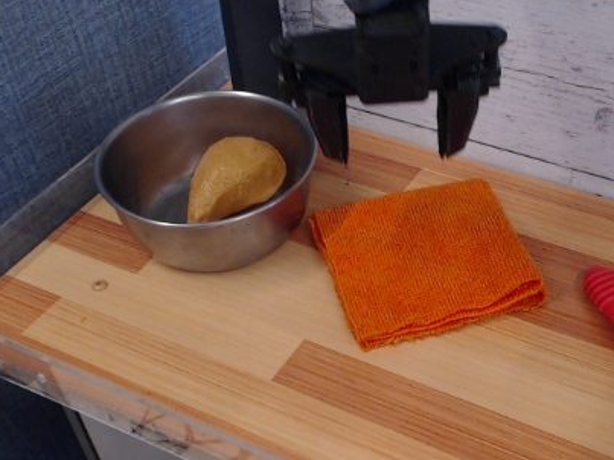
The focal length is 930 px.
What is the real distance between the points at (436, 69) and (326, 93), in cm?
5.2
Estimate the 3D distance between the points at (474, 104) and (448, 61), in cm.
3.0
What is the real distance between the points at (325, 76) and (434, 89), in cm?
5.1
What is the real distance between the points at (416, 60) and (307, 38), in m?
0.06
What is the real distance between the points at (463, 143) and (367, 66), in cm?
8.8
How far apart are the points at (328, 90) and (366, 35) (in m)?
0.06
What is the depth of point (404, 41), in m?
0.37
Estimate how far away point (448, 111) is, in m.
0.43
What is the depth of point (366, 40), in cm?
36.7
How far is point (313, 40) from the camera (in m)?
0.41
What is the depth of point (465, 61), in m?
0.42
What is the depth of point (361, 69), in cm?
38.0
